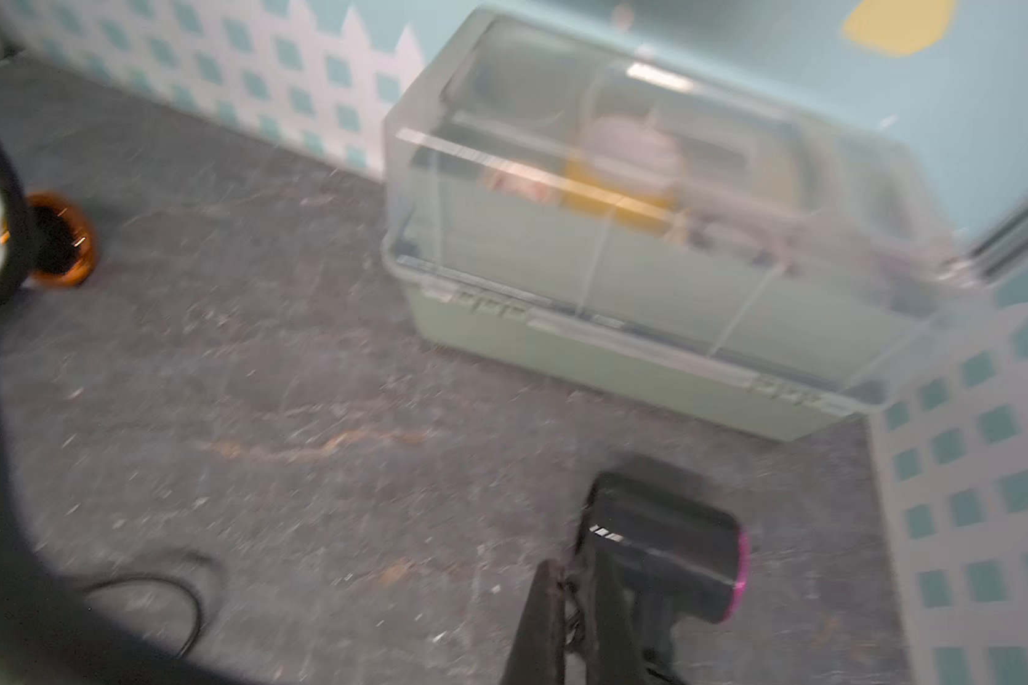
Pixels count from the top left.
the plastic box at (634, 219) observed depth - 269 millimeters
real length of the plastic box at (634, 219) - 390 millimeters
